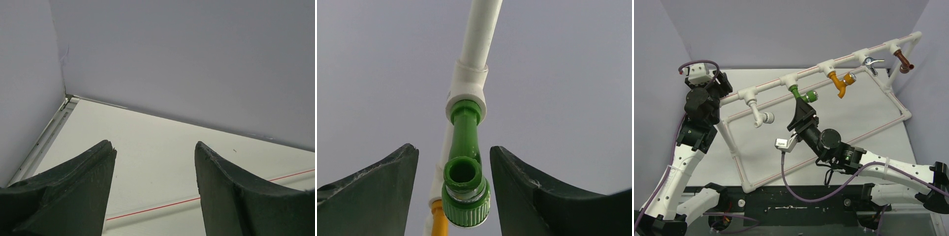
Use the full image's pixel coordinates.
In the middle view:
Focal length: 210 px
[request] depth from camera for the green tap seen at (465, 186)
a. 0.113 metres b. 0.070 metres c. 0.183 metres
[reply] a
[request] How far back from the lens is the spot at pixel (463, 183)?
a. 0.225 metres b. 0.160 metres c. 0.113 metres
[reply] c
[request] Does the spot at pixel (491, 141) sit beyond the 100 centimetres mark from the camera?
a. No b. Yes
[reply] a
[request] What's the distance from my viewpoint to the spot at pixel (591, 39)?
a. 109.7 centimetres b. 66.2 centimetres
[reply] b
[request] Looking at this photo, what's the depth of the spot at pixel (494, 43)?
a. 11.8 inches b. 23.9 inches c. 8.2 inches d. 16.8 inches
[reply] b
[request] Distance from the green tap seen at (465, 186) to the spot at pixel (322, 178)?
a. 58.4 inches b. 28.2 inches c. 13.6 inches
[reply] b
